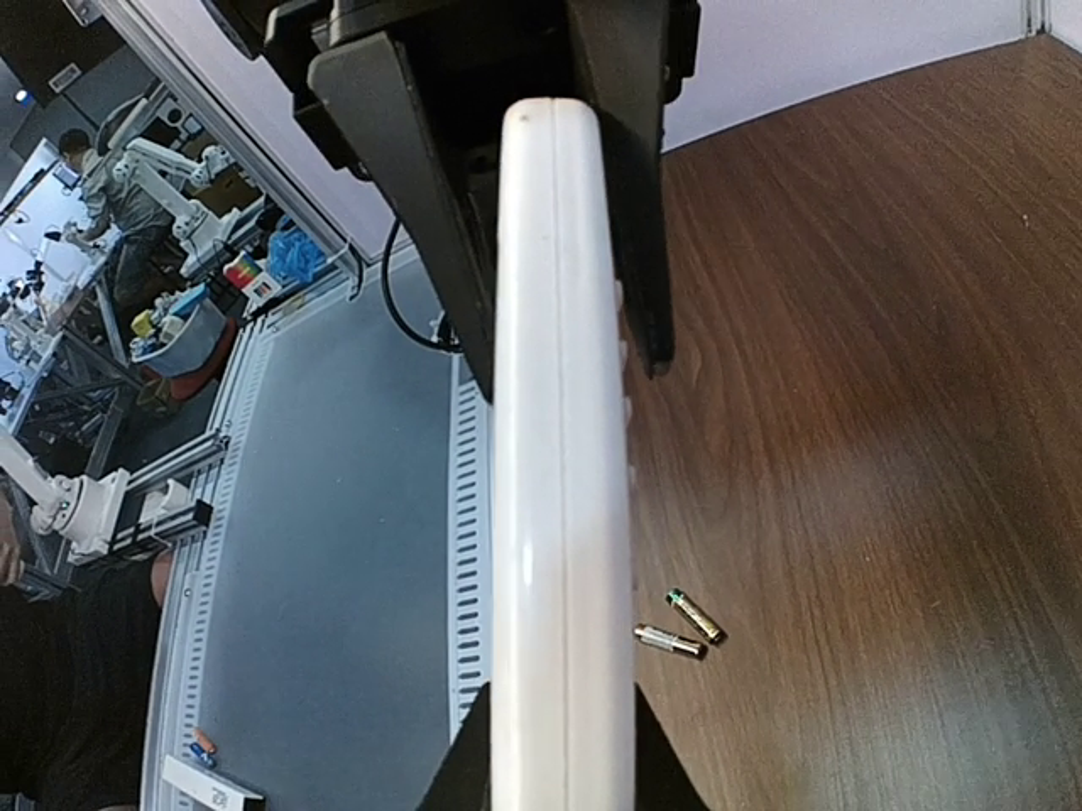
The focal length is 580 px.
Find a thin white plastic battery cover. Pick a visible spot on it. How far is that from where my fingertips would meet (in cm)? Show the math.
Where the fingertips would meet: at (558, 709), depth ≈ 9.2 cm
Thin white plastic battery cover: at (562, 541), depth ≈ 6.2 cm
Ahead = object depth − fingertip depth = 6.2 − 9.2 = -3.0 cm
Right of the fingertips ≈ 0.0 cm
Down from the fingertips ≈ -3.9 cm
Total distance = √(ahead² + right² + down²) = √((-3.0)² + 0.0² + (-3.9)²) = 4.9 cm
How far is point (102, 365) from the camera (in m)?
2.67
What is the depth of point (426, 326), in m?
0.61
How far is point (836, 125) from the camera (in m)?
0.50
